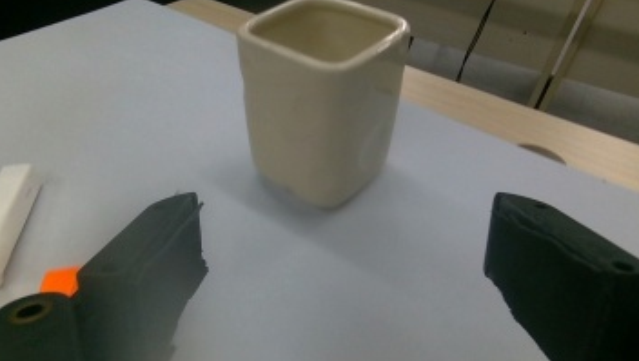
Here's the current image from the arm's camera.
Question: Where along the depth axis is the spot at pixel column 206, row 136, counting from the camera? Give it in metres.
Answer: 0.323 metres.

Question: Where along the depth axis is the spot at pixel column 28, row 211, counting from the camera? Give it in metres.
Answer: 0.251 metres.

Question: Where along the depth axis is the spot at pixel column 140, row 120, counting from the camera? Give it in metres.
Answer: 0.338 metres.

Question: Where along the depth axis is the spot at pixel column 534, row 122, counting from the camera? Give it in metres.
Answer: 0.389 metres.

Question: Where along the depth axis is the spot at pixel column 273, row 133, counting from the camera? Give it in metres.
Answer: 0.239 metres.

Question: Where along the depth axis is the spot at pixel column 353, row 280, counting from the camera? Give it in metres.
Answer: 0.228 metres.

